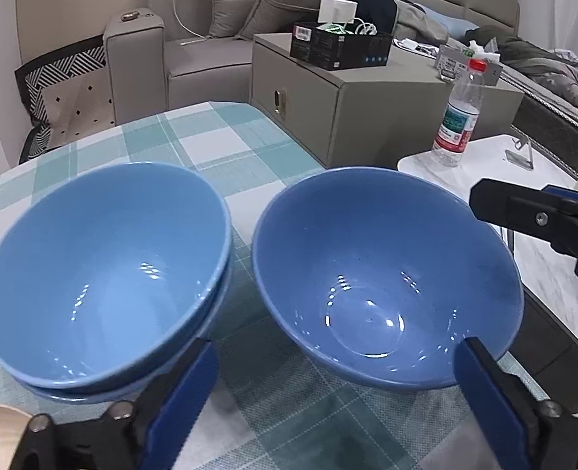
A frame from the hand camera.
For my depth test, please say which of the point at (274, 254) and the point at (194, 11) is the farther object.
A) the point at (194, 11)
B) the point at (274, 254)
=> A) the point at (194, 11)
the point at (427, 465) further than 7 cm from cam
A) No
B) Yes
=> B) Yes
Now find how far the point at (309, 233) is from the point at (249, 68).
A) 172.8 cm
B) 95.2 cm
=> B) 95.2 cm
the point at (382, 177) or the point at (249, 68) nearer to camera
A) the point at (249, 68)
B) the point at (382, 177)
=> B) the point at (382, 177)
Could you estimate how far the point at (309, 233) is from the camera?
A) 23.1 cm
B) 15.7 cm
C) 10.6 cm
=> A) 23.1 cm
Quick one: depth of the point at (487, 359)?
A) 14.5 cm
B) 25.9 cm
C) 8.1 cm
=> C) 8.1 cm
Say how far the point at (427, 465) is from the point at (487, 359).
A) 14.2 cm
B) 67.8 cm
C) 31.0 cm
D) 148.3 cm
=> A) 14.2 cm
